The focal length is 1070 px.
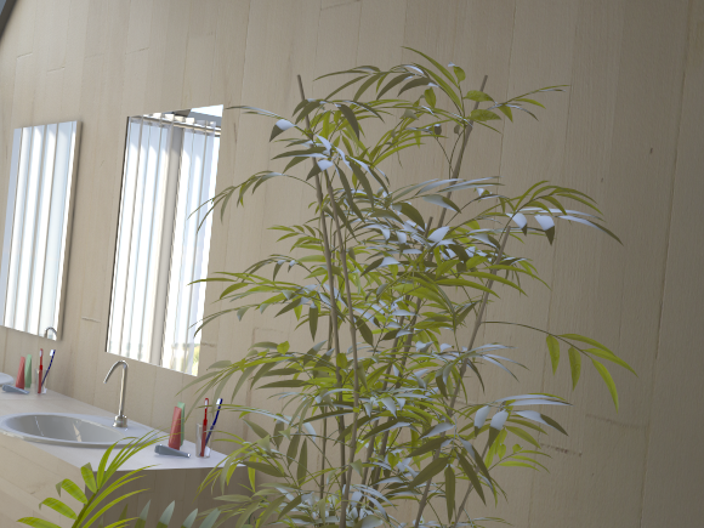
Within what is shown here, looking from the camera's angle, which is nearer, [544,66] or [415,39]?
[544,66]

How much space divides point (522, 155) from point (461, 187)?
2.71ft

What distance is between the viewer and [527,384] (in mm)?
2334

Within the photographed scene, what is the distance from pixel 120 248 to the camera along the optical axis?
3.84m

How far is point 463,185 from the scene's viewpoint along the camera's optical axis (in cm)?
161

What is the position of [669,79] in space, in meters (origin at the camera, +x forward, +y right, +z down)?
(2.12, 0.61, -0.35)

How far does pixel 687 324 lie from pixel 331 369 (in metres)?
0.69

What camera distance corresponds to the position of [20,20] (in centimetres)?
477

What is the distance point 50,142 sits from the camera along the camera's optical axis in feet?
14.2

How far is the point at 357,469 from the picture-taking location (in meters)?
1.73

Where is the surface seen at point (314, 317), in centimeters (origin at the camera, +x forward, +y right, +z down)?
(190, -7, 9)

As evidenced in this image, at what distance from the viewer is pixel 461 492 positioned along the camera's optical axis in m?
2.45

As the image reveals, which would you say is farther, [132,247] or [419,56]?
[132,247]

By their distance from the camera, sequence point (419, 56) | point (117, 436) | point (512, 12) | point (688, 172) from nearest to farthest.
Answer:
point (688, 172) → point (512, 12) → point (419, 56) → point (117, 436)

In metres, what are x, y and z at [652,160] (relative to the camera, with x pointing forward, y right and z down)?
(2.14, 0.58, -0.20)

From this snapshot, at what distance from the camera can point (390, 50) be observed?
2.77 meters

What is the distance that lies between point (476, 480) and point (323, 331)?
130cm

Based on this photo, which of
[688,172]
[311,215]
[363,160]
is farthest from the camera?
[311,215]

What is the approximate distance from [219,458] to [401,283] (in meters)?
1.51

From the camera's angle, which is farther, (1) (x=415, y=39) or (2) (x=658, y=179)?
(1) (x=415, y=39)

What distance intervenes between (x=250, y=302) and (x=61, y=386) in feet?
4.36

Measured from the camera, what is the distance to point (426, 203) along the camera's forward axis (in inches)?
103

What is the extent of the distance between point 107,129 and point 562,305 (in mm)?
2265
